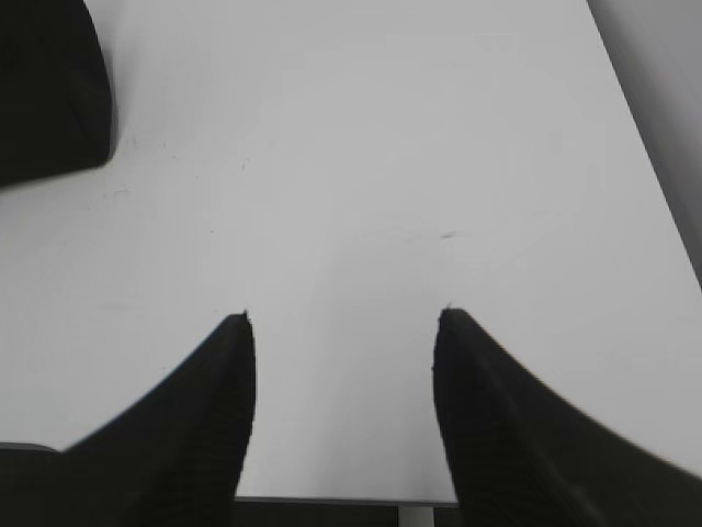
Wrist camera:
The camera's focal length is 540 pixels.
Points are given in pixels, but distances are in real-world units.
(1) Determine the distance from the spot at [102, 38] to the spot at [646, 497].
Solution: 55.1cm.
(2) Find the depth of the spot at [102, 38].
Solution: 49.5cm.
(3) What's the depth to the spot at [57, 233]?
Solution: 37.8cm.
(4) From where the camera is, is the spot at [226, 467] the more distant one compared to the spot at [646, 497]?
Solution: Yep.
